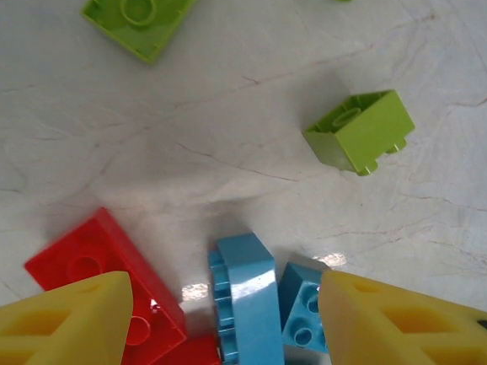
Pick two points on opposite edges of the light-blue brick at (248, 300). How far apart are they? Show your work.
Physical span ≈ 2.7 cm
Edges: (215, 305), (278, 297)
Span in pixels = √((278 − 215)² + (305 − 297)²) = 64 px
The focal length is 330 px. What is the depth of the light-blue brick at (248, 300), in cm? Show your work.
Depth = focal length × physical span ÷ span in pixels = 330 × 2.7 ÷ 64 = 13.9 cm
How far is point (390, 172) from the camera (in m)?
0.169
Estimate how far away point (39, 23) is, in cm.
13.4
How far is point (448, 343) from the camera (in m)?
0.057
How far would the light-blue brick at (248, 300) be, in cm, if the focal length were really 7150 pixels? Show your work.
Depth = focal length × physical span ÷ span in pixels = 7150 × 2.7 ÷ 64 = 301.6 cm
